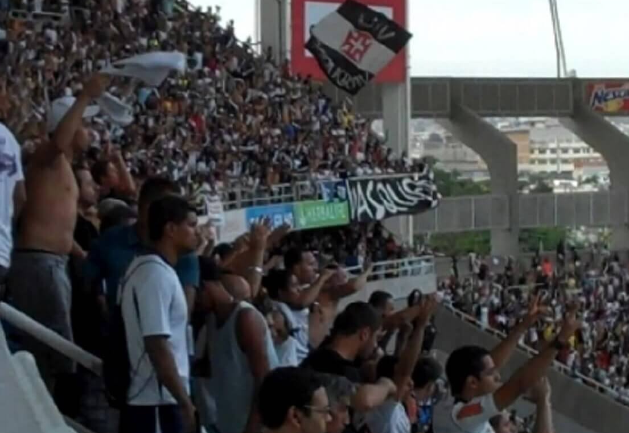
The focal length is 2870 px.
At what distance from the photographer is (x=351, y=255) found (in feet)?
160

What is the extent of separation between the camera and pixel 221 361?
1020cm

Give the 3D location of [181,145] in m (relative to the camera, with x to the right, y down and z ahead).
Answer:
(-1.78, -0.94, 38.41)

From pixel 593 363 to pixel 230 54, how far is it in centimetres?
931

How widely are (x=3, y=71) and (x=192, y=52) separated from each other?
53.5ft

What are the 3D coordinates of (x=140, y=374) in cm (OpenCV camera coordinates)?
(-52, 48, 867)

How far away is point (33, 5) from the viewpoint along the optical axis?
40929mm

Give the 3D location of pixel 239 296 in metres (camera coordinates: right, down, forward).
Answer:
(-0.27, 0.29, 10.46)

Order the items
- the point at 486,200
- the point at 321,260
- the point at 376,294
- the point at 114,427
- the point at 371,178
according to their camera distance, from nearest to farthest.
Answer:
the point at 114,427 < the point at 376,294 < the point at 321,260 < the point at 371,178 < the point at 486,200

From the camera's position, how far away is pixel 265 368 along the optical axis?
974cm

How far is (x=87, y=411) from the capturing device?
1014cm

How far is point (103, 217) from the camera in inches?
439

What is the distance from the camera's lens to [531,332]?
172 feet

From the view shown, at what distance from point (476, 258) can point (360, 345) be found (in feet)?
173

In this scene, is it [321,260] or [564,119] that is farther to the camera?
[564,119]

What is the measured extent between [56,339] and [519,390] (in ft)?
7.59

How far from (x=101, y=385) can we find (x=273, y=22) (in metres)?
47.6

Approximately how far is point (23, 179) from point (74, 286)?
3.54 ft

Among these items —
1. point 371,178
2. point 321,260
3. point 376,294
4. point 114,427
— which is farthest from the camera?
point 371,178

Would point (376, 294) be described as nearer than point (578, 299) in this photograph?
Yes

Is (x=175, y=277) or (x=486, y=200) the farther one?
(x=486, y=200)

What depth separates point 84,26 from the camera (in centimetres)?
4146

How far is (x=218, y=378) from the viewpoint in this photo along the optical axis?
10295 mm
